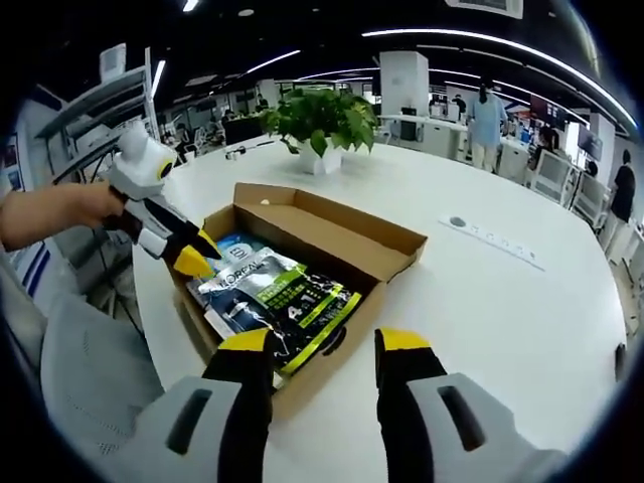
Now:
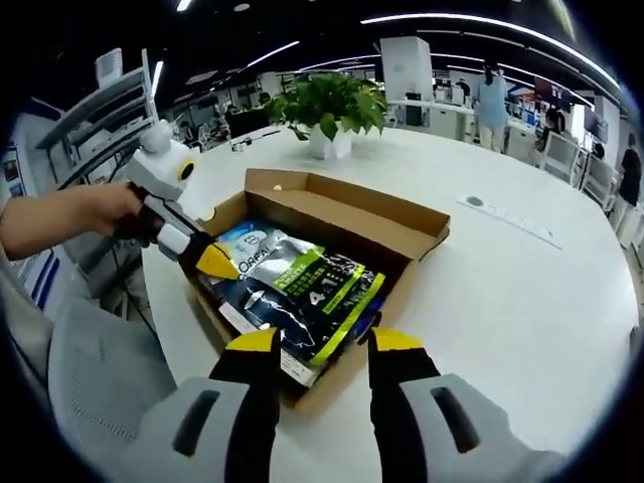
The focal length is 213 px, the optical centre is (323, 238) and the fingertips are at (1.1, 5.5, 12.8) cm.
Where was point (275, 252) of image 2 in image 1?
[261, 266]
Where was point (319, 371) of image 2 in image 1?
[287, 379]
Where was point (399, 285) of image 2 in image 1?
[365, 304]
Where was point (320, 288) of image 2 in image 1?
[299, 303]
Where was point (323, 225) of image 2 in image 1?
[303, 245]
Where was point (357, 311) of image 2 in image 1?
[330, 327]
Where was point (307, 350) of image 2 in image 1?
[281, 359]
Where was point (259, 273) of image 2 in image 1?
[244, 285]
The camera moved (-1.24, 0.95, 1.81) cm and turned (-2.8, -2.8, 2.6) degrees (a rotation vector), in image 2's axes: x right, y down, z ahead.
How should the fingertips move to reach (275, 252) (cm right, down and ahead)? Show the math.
Match in image 1: (261, 266)
Lens distortion: small
With the camera's turn undone = (261, 266) rotated by (2.8, 2.8, -2.6) degrees = (274, 258)
Disparity in y = 258 - 252 = 6 px, too small to triangulate
Estimated depth ≈ 25.2 cm
Right of the camera = (x - centre x) · depth / focal length = (275 - 323) · 25.2 / 213 = -5.7 cm
Down from the camera = (y - centre y) · depth / focal length = (252 - 238) · 25.2 / 213 = 1.7 cm
From the fingertips = (right, down, depth) - fingertips = (-5.7, 1.7, 25.2) - (1.1, 5.5, 12.8) = (-6.8, -3.8, 12.4) cm
Between the fingers? no
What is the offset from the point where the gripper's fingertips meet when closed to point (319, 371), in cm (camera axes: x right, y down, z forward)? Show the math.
Match in image 1: (287, 379)
Lens distortion: too large to triangulate
Estimated depth ≈ 13.4 cm
Right of the camera ≈ -0.3 cm
Down from the camera ≈ 9.9 cm
From the fingertips = (right, down, depth) - fingertips = (-0.3, 9.9, 13.4) - (1.1, 5.5, 12.8) = (-1.4, 4.4, 0.6) cm
Between the fingers? no
